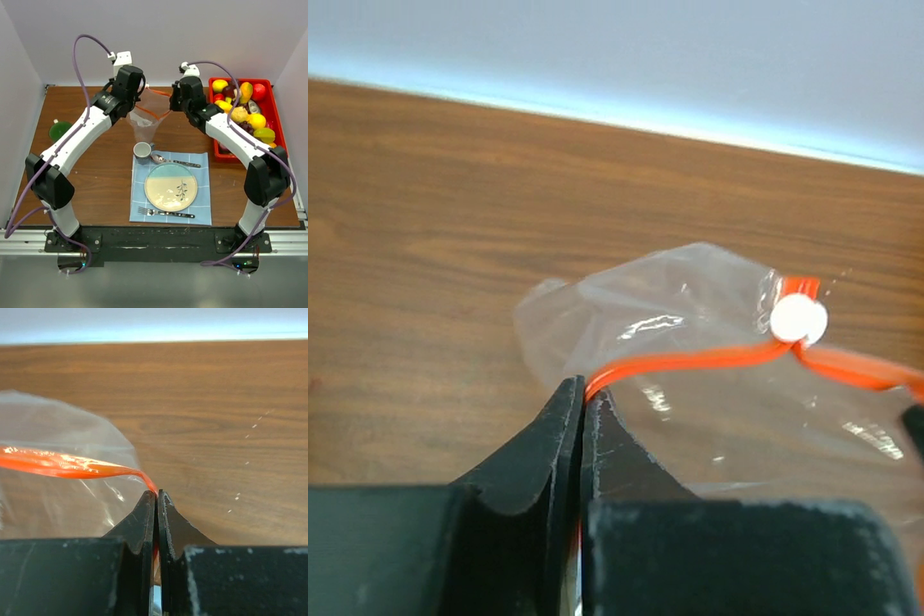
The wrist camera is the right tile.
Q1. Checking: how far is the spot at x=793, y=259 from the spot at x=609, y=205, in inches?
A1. 7.2

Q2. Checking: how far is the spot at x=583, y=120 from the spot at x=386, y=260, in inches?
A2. 9.0

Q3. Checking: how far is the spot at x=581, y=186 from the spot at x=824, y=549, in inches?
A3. 18.4

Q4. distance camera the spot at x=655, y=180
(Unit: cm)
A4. 48.6

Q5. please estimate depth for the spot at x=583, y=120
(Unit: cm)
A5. 49.8

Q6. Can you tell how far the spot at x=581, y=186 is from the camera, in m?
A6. 0.477

